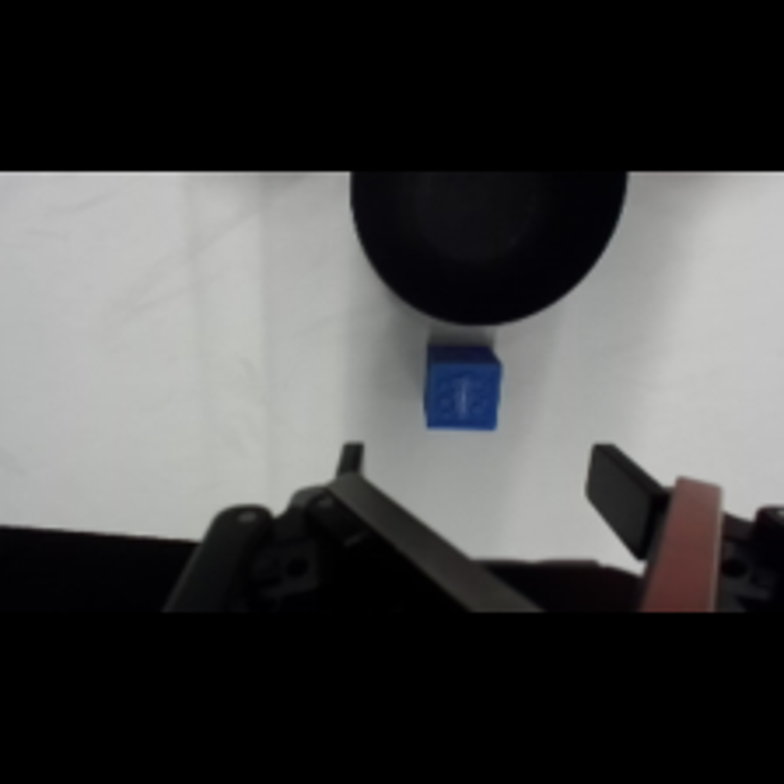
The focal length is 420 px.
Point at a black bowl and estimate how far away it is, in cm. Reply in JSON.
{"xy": [488, 243], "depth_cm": 33.3}
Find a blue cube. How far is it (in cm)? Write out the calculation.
Pixel: (467, 383)
Endpoints: (428, 388), (498, 388)
Span in the image = 498 - 428 = 70 px
Real span ~ 5.5 cm
Depth = focal length * real span / span in the image = 420 * 5.5 / 70 = 33.0 cm
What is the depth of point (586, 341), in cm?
35.9
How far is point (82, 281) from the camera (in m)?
0.36
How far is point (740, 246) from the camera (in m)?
0.33
